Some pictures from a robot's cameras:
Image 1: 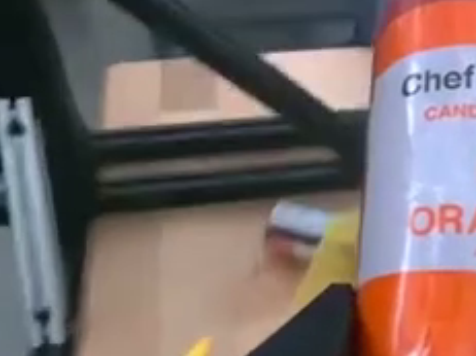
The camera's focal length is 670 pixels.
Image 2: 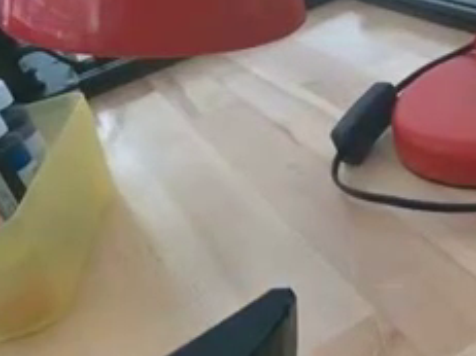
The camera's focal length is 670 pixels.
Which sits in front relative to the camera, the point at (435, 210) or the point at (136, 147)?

the point at (435, 210)

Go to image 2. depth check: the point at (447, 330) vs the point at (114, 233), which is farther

the point at (114, 233)

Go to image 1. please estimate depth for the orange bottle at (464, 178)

9 cm

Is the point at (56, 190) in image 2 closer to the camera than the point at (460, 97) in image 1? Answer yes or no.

no

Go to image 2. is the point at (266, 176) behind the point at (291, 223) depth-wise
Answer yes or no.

yes

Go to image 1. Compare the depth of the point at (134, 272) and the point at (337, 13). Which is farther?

the point at (337, 13)

